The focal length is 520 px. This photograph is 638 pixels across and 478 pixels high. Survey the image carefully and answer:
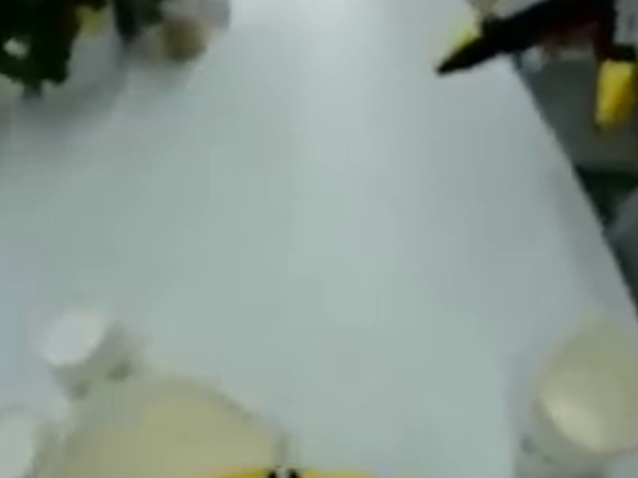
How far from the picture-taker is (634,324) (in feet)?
1.160

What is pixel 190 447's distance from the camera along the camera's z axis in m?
0.120

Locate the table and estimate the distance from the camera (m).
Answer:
[316, 134], 0.542 m

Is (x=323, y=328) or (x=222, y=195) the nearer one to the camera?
(x=323, y=328)

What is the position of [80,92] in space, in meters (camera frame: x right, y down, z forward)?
(-0.333, -0.209, 0.667)

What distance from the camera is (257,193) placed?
49.0cm

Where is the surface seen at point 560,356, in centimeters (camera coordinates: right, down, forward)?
(12.9, 6.1, 25.4)

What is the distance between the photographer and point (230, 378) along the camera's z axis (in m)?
0.364

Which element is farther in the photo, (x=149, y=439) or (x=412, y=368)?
(x=412, y=368)

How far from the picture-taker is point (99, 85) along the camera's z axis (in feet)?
2.198

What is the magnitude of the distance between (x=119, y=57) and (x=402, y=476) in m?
0.660

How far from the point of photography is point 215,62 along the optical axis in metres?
0.675

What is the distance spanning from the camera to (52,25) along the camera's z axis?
538 mm

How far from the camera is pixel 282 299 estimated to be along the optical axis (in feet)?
1.335

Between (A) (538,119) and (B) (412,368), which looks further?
(A) (538,119)

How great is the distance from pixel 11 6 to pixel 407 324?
54.0 centimetres

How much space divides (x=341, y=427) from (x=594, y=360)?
0.551ft

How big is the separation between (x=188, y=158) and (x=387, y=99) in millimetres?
229

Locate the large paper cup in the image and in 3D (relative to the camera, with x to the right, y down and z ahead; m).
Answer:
(592, 400), at (0.148, 0.085, 0.246)
